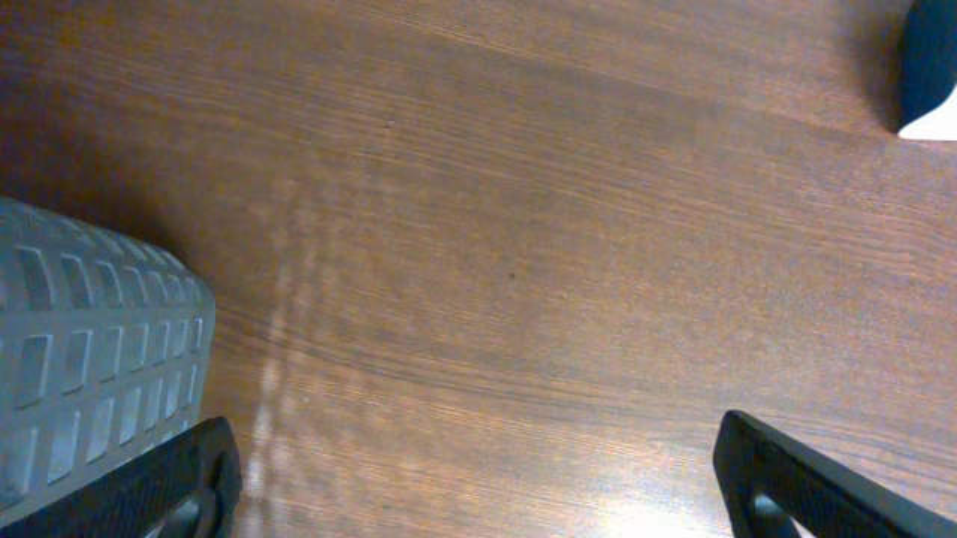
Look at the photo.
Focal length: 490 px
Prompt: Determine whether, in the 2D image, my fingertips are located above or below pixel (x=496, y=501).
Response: above

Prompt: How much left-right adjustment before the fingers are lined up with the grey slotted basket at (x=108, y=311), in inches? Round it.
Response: left 7 in

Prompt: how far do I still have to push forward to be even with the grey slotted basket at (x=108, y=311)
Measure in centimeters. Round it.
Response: approximately 12 cm

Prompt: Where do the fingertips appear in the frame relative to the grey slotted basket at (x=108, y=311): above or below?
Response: below

